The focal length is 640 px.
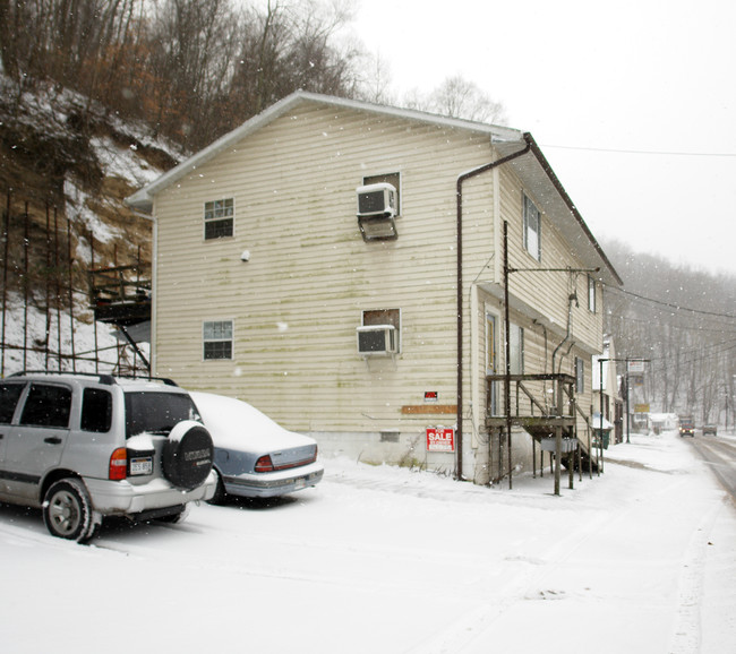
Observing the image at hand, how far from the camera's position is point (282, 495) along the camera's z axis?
31.2ft

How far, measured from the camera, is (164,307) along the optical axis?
16.4 metres

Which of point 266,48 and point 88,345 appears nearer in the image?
point 88,345

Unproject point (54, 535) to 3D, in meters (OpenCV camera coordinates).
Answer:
(-3.30, 2.20, 6.75)

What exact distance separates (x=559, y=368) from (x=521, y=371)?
388 cm

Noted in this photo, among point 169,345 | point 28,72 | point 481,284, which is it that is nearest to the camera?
point 481,284

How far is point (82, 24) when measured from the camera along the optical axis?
29766 mm

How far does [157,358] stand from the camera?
16250mm

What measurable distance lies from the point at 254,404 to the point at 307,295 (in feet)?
9.31

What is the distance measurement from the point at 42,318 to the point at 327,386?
1335cm

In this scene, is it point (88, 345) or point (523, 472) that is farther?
point (88, 345)

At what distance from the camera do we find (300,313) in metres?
14.7

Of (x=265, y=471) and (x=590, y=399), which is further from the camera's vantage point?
(x=590, y=399)

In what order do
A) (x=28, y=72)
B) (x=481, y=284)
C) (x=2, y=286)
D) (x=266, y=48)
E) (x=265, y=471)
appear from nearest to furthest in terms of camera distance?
(x=265, y=471) < (x=481, y=284) < (x=2, y=286) < (x=28, y=72) < (x=266, y=48)

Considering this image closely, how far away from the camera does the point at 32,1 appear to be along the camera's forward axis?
27781mm

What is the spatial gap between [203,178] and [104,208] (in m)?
12.4

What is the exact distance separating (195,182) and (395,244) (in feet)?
19.6

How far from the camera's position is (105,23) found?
30859 millimetres

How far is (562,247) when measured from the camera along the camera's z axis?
19859 mm

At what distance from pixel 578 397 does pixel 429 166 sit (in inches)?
454

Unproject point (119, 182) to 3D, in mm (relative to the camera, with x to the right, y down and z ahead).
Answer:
(-10794, -6270, 27828)

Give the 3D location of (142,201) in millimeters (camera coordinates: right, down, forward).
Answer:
(-6131, -3396, 17391)

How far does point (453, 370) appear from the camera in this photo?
42.9ft
